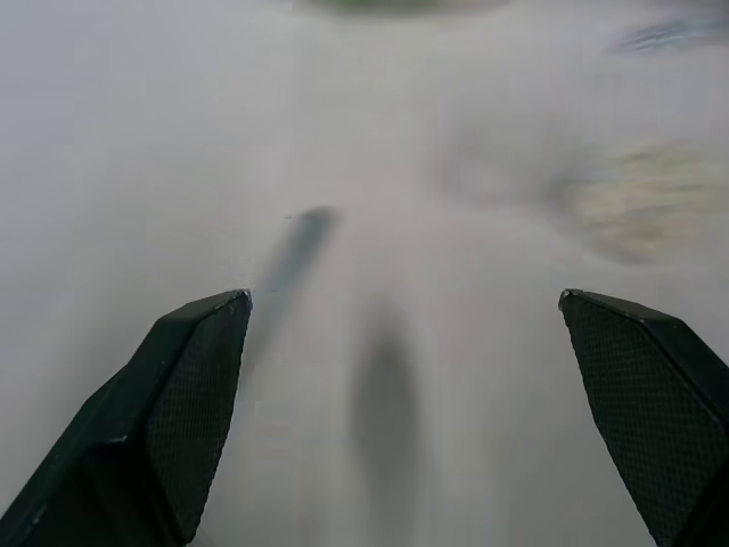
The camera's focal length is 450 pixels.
farther from camera (point (x=133, y=517) vs point (x=276, y=293))	point (x=276, y=293)
point (x=669, y=430) distance from lens	2.6 inches
how much farther point (x=384, y=513) is than point (x=661, y=433)	2.1 inches
point (x=590, y=352) distance from lens	3.6 inches
point (x=646, y=258) distance from viewpoint	7.6 inches
